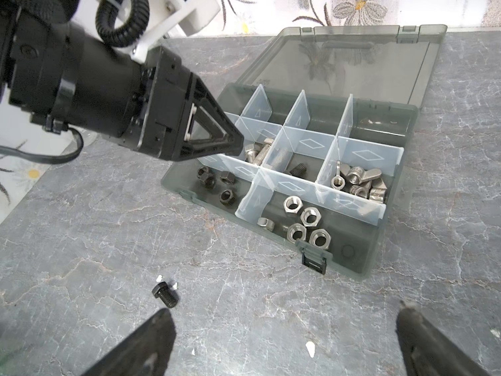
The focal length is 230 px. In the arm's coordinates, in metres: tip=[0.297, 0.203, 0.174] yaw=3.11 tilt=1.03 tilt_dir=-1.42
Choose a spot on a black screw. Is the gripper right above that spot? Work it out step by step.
Black screw: pixel (161, 293)
Spot straight below the gripper: (329, 334)
Offset right in the image ≈ -0.205 m
Offset up in the image ≈ 0.043 m
Image right, in the arm's axes = (cos(yaw), sin(yaw)) = (cos(3.11), sin(3.11)) = (-1.000, 0.032)
Image up, in the arm's axes = (-sin(yaw), cos(yaw)) = (-0.032, -1.000)
Move = offset right * image right + offset up * image up = -0.205 * (-1.000, 0.032) + 0.043 * (-0.032, -1.000) = (0.204, -0.050) m
New position = tip + move = (0.297, 0.203) + (0.204, -0.050) = (0.501, 0.153) m
Length of the move = sqrt(0.204^2 + (-0.050)^2) = 0.210 m
Lined up (within 0.02 m)? 0.210 >= 0.02, so no
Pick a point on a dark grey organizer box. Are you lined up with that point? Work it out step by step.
Dark grey organizer box: pixel (348, 77)
Spot straight below the gripper: (329, 334)
Offset right in the image ≈ 0.070 m
Offset up in the image ≈ 0.351 m
Image right, in the arm's axes = (cos(yaw), sin(yaw)) = (cos(3.11), sin(3.11)) = (-1.000, 0.032)
Image up, in the arm's axes = (-sin(yaw), cos(yaw)) = (-0.032, -1.000)
Move = offset right * image right + offset up * image up = 0.070 * (-1.000, 0.032) + 0.351 * (-0.032, -1.000) = (-0.081, -0.349) m
New position = tip + move = (0.297, 0.203) + (-0.081, -0.349) = (0.216, -0.146) m
Length of the move = sqrt((-0.081)^2 + (-0.349)^2) = 0.358 m
Lined up (within 0.02 m)? 0.358 >= 0.02, so no
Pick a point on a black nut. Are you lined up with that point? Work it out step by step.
Black nut: pixel (228, 178)
Spot straight below the gripper: (329, 334)
Offset right in the image ≈ -0.125 m
Offset up in the image ≈ 0.185 m
Image right, in the arm's axes = (cos(yaw), sin(yaw)) = (cos(3.11), sin(3.11)) = (-1.000, 0.032)
Image up, in the arm's axes = (-sin(yaw), cos(yaw)) = (-0.032, -1.000)
Move = offset right * image right + offset up * image up = -0.125 * (-1.000, 0.032) + 0.185 * (-0.032, -1.000) = (0.119, -0.189) m
New position = tip + move = (0.297, 0.203) + (0.119, -0.189) = (0.416, 0.014) m
Length of the move = sqrt(0.119^2 + (-0.189)^2) = 0.223 m
Lined up (within 0.02 m)? 0.223 >= 0.02, so no
